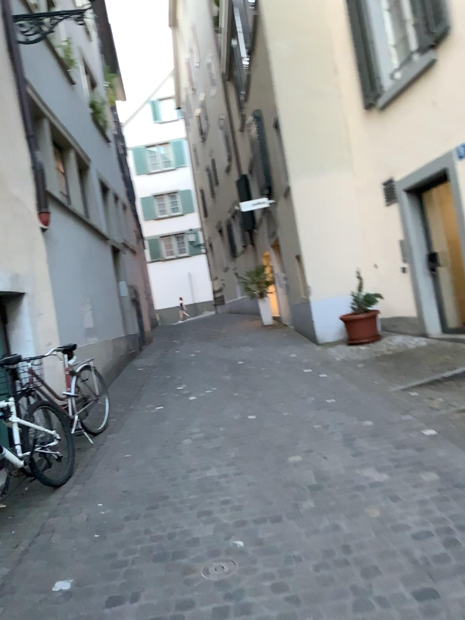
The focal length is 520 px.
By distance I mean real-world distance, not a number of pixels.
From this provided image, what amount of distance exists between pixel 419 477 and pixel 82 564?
194 centimetres

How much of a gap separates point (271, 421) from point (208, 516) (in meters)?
1.69

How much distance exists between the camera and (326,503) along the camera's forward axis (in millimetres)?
2885

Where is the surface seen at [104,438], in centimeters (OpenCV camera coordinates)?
(-121, 128, 489)

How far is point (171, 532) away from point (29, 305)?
273 centimetres

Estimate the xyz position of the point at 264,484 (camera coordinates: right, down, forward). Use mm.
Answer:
(207, 1150, 3273)

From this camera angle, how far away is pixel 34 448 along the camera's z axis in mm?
3621

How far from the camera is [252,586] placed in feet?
7.43

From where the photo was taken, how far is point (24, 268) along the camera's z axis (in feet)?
15.4

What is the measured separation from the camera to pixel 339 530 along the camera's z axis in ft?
8.51

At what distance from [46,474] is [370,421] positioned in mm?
2511

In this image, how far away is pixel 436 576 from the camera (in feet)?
7.00

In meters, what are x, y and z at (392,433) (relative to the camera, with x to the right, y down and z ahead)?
(1.19, 0.96, 3.80)

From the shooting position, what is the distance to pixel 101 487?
3652 mm

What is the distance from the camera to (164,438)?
15.1 ft

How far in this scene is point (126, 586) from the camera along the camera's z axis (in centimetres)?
240
